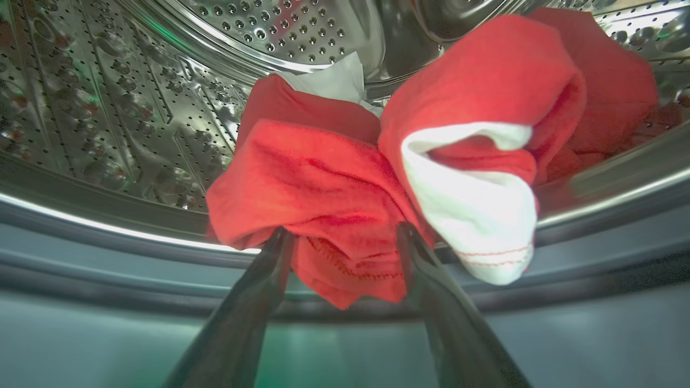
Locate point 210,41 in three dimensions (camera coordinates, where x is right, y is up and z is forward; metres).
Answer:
(-0.171, 0.212, 0.321)

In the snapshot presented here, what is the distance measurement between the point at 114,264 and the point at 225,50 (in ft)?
1.036

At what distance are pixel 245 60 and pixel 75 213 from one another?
299 millimetres

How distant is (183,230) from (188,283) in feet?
0.092

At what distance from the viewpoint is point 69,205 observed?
0.399ft

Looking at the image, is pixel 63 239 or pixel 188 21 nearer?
pixel 63 239

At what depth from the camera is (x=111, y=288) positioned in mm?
116

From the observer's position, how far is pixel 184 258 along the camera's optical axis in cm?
12.7

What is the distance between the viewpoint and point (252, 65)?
0.345 meters

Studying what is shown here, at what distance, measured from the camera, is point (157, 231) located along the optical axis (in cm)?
13.0

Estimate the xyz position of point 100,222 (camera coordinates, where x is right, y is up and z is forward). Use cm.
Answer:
(-11.9, -0.6, 12.2)

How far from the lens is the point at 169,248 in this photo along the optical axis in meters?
0.128

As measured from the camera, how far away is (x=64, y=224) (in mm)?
116

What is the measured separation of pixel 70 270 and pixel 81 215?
1.05 inches

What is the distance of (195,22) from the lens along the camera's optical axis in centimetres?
31.1

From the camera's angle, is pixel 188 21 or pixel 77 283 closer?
pixel 77 283
